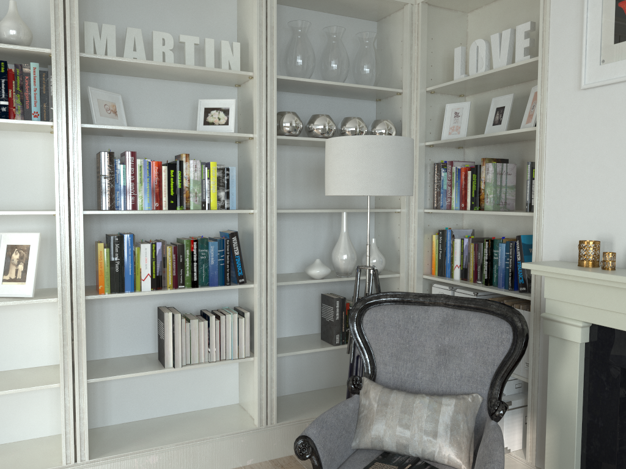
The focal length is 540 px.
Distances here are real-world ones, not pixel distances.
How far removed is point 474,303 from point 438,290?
0.96m

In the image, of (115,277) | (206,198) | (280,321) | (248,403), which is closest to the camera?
(115,277)

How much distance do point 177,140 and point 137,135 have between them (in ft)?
0.82

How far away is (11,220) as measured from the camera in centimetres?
272

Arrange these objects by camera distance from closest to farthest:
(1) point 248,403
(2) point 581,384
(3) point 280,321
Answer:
(2) point 581,384 < (1) point 248,403 < (3) point 280,321

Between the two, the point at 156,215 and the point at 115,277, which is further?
the point at 156,215

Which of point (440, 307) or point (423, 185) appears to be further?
point (423, 185)

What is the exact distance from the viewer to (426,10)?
3250mm

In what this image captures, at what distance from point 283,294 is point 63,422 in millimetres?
1411

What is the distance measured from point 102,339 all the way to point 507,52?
2.64 metres

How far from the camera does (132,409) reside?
9.98ft

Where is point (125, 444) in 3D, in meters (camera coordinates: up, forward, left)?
(-1.07, 2.77, 0.96)

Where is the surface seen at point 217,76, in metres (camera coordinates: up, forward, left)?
(0.85, 2.93, 0.52)

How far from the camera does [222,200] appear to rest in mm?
2907

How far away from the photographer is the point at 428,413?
7.02 feet

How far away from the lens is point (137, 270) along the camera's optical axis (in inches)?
107

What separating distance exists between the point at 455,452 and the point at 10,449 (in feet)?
7.08

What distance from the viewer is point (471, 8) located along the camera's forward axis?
3.34m

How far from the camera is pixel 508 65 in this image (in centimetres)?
271

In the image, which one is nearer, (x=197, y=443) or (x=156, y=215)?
(x=197, y=443)

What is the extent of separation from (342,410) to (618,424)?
106 centimetres

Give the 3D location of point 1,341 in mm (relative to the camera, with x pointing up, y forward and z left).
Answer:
(-538, 2733, 1570)

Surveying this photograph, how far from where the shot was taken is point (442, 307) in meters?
2.42
